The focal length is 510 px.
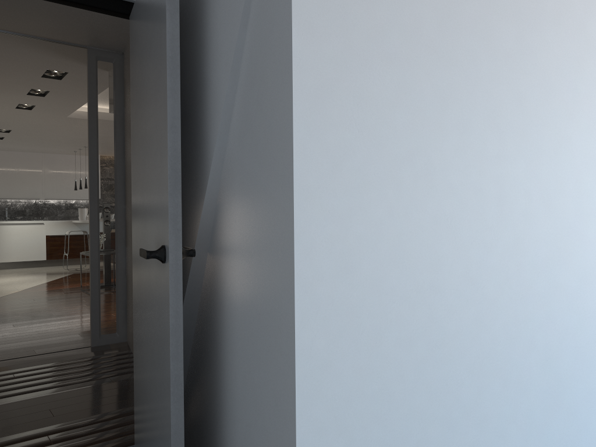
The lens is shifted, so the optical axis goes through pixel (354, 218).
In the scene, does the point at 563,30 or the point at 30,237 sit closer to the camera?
the point at 563,30

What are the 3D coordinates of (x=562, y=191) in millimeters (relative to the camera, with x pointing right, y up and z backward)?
(683, 87, -1679)

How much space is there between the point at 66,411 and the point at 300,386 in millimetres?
2340

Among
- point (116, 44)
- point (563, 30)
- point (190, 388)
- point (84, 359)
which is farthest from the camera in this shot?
point (116, 44)

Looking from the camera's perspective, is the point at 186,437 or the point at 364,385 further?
the point at 186,437

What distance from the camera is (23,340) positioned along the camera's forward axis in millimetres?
4507

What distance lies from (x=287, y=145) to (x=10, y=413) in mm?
2698

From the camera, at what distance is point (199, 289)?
78.4 inches

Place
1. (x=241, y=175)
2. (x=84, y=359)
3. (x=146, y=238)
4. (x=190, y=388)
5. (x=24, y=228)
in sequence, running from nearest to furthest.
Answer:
(x=241, y=175) → (x=146, y=238) → (x=190, y=388) → (x=84, y=359) → (x=24, y=228)

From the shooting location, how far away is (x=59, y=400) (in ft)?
9.98

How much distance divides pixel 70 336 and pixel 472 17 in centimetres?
464

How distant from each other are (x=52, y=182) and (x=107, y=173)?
27.9ft

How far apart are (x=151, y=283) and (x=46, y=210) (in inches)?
456

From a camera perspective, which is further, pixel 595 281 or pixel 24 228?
pixel 24 228

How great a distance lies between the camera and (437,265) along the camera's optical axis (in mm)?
1408

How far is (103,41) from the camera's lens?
4131mm

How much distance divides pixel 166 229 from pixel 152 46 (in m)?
0.69

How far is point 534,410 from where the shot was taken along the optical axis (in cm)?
161

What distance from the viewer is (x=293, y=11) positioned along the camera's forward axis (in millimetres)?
1184

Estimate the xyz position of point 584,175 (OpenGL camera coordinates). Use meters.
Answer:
(0.78, 0.15, -1.74)

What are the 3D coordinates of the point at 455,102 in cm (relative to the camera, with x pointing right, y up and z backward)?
(28, 33, -144)

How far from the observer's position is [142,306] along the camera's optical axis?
215cm

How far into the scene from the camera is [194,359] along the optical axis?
2123mm
